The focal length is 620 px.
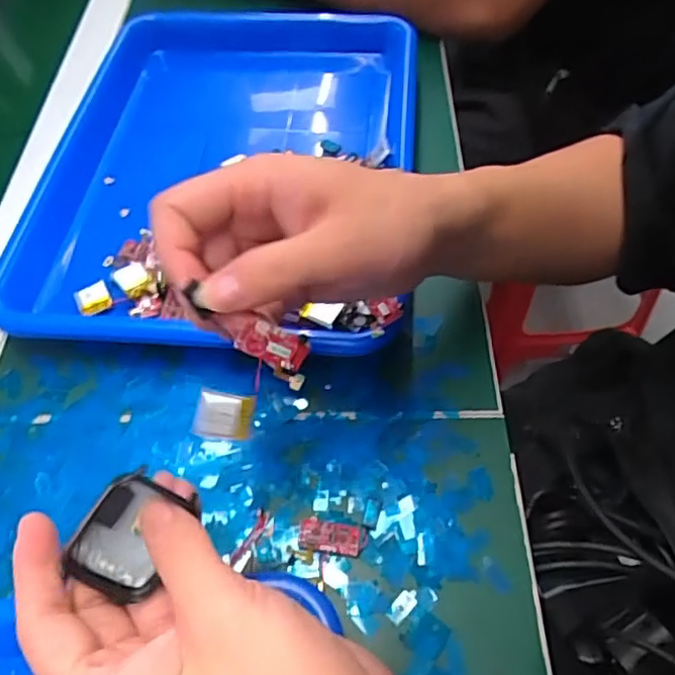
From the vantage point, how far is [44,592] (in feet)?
0.716

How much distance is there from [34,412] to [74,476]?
1.99 inches

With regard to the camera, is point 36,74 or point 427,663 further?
point 36,74

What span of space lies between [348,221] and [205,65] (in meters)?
0.373

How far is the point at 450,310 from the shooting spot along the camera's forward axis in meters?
0.381

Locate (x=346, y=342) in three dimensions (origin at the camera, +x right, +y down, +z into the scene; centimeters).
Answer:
(0.5, 0.3, 34.0)

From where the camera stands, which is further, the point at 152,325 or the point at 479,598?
the point at 152,325

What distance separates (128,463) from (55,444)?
0.044 meters

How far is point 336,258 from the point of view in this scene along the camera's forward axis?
0.238 m

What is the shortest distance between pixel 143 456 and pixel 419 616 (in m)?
0.167

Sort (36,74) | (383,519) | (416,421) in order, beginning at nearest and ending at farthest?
(383,519), (416,421), (36,74)

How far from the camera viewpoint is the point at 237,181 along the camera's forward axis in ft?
0.803

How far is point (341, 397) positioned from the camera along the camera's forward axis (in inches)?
13.94

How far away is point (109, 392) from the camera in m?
0.360

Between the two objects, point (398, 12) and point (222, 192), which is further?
point (398, 12)

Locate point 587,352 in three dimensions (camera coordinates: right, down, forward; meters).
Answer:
(0.236, 0.014, 0.580)

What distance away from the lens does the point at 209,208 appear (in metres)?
0.245

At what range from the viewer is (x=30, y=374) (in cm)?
36.7

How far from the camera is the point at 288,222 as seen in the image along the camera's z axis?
0.820 feet

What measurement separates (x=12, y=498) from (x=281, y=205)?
21.8 centimetres

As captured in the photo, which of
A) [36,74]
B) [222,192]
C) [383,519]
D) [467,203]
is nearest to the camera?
[222,192]

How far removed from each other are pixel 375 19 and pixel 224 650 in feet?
1.590

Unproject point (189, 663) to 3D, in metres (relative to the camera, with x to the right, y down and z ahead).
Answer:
(-0.045, 0.099, 0.187)
